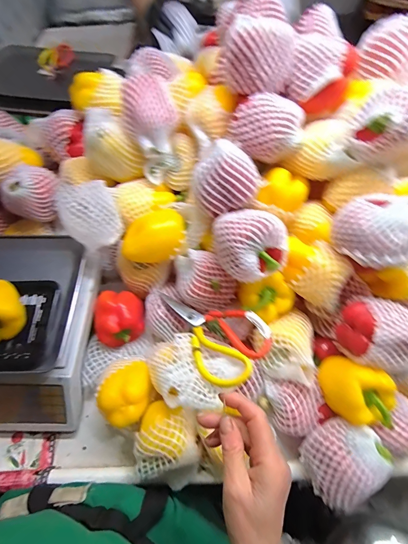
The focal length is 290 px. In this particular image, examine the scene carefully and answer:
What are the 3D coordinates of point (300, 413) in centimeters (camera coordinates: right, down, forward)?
(14.0, 20.6, 42.7)

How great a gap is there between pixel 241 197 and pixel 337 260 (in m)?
0.164

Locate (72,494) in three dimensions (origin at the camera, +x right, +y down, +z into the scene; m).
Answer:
(-0.164, 0.278, 0.365)

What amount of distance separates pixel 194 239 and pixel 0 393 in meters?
0.383

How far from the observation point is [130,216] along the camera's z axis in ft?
1.668

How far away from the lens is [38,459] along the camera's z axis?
0.455 metres

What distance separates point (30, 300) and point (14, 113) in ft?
1.790

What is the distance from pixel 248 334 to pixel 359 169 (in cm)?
31.0

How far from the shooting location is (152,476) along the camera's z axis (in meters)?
0.399

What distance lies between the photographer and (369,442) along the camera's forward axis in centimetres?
37.2

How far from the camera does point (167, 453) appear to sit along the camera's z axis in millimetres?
392

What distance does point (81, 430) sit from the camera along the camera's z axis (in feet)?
1.571

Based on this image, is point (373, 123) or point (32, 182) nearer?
point (373, 123)

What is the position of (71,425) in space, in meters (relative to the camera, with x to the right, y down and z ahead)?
(-0.208, 0.242, 0.462)

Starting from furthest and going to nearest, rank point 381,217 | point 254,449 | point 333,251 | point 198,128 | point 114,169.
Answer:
point 114,169 → point 198,128 → point 333,251 → point 381,217 → point 254,449

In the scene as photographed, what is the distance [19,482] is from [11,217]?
1.516ft

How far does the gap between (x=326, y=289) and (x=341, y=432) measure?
0.191 m

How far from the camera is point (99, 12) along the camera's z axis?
1189mm

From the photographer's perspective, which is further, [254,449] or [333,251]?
[333,251]

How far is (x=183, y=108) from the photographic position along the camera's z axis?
50.5cm

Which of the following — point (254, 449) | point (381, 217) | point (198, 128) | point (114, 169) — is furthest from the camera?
point (114, 169)

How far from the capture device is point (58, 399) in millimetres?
447

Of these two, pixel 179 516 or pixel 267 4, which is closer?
pixel 179 516
